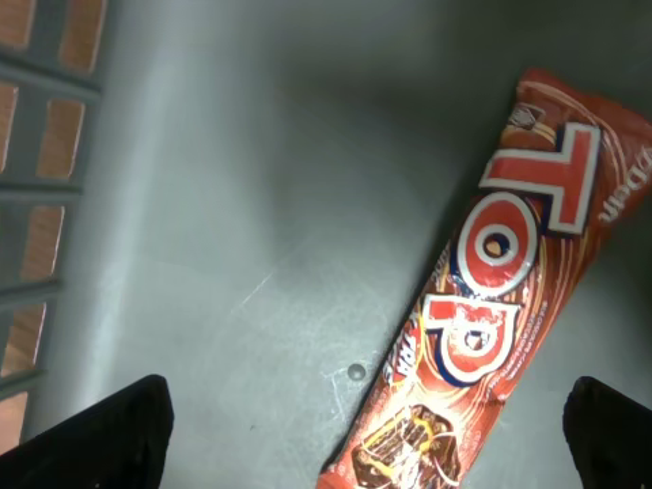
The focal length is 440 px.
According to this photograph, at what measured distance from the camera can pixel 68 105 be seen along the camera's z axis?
158 millimetres

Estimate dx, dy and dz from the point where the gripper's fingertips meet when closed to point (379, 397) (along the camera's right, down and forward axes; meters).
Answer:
(0.012, 0.020, 0.060)

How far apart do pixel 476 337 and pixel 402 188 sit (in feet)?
0.189

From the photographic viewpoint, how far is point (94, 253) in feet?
0.597

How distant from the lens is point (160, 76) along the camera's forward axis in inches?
6.72

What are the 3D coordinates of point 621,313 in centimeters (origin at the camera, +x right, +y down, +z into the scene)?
(9.9, 2.3, 13.9)

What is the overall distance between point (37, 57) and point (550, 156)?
162 millimetres

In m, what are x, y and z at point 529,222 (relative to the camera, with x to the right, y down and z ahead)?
(0.063, -0.007, 0.132)

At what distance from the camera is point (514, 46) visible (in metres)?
0.144

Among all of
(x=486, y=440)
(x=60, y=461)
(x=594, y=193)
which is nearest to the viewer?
(x=60, y=461)

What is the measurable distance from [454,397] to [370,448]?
37mm

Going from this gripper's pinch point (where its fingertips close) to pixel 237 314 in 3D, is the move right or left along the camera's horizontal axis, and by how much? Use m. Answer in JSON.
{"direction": "left", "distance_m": 0.042}

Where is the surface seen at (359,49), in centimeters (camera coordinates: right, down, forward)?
(1.2, -6.9, 15.5)

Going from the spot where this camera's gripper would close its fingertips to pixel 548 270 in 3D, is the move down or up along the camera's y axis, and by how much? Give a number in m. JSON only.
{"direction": "up", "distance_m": 0.026}

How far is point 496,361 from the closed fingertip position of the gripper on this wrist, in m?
0.065

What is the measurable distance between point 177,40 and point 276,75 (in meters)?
0.040

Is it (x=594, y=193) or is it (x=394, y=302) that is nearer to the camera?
(x=594, y=193)

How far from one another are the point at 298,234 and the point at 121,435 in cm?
9.4

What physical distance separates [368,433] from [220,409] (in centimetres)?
6.3

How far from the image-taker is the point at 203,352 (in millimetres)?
180

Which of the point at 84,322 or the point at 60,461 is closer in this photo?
the point at 60,461

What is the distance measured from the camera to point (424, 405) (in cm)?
14.6

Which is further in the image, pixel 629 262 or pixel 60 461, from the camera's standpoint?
pixel 629 262

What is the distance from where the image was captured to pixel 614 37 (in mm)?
136

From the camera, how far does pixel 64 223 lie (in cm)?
17.3

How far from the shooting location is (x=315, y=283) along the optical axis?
16.8 cm

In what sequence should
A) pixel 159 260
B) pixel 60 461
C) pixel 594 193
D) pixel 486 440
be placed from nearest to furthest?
pixel 60 461 → pixel 594 193 → pixel 486 440 → pixel 159 260
